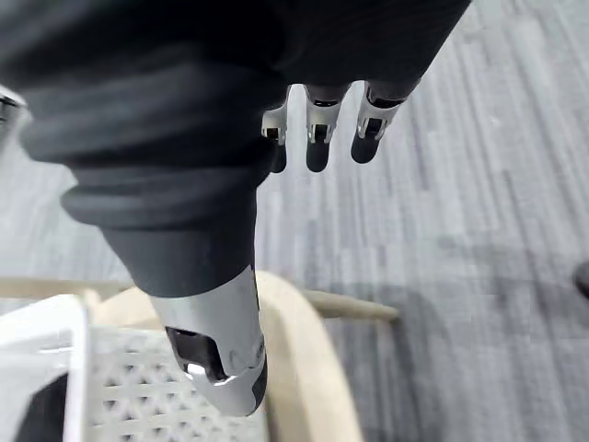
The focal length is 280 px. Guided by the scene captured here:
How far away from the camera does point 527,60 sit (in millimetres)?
548

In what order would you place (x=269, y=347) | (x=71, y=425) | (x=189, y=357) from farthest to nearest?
(x=269, y=347) → (x=71, y=425) → (x=189, y=357)

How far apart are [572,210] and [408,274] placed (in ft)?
0.91

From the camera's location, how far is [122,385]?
0.495 ft

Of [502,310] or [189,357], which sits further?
[502,310]

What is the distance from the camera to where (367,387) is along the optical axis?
20.44 inches

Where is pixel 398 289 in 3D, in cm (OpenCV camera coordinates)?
(21.6, 11.4, 54.3)

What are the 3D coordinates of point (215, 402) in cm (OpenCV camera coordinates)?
(-2.2, 5.3, 8.6)

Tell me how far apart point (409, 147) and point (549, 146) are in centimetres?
23.6

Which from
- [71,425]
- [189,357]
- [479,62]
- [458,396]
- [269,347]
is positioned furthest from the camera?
[479,62]

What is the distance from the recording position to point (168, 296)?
2.54 inches

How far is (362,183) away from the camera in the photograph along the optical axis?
0.65 meters

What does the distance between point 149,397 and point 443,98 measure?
2.391ft

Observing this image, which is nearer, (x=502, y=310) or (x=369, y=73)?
(x=369, y=73)

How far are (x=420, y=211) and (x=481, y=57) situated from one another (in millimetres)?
368

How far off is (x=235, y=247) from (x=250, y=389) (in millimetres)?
52

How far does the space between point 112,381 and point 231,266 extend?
0.14 metres

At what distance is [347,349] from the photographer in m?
0.56

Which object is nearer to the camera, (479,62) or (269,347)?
(269,347)

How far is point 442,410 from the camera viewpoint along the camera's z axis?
0.46 metres

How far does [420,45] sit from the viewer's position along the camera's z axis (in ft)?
0.25

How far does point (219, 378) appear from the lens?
0.08 metres

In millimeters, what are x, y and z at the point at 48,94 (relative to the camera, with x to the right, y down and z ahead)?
(-39, -23, 45)
